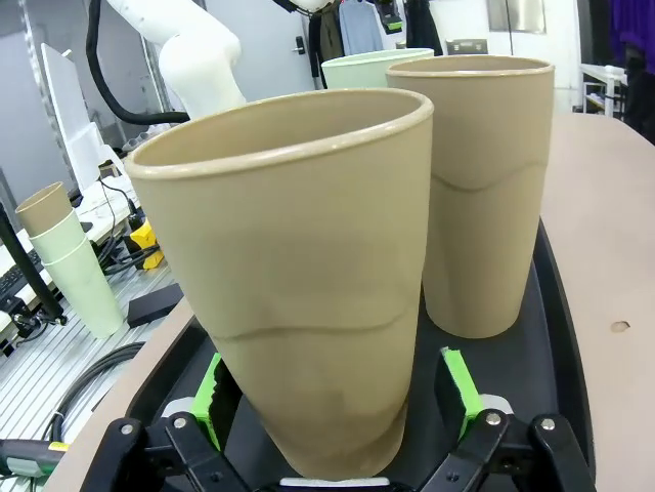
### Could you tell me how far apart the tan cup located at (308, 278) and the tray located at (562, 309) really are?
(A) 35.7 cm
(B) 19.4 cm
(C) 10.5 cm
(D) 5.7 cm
B

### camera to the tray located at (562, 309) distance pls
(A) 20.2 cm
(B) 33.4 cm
A

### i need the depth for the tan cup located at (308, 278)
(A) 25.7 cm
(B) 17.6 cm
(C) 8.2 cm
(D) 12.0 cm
C

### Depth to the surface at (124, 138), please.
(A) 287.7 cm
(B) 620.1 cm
A

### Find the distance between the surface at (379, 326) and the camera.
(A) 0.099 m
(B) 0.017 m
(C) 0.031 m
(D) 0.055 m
A

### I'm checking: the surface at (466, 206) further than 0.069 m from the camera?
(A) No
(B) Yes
B

